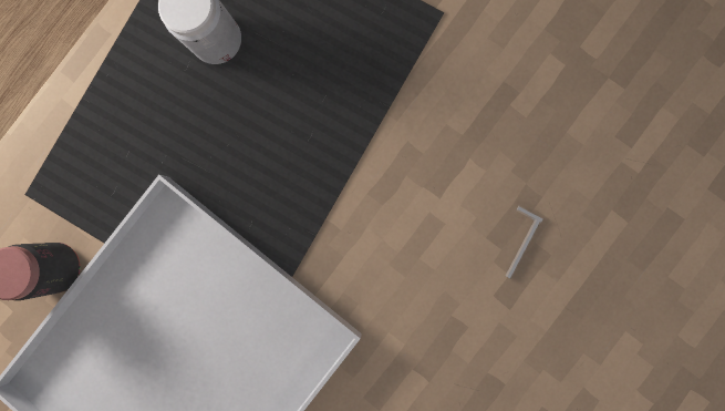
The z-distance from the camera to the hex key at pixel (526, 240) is 69.1 cm.
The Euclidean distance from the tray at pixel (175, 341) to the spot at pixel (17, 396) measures 19.5 cm.
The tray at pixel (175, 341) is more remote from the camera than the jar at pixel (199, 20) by 10.5 cm.
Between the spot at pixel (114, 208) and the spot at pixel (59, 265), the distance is 9.0 cm.
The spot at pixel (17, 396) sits 70.1 cm from the camera.
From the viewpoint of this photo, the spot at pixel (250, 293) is 70.3 cm away.
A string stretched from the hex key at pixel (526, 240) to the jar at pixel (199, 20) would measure 42.6 cm.
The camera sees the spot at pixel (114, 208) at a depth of 71.6 cm.
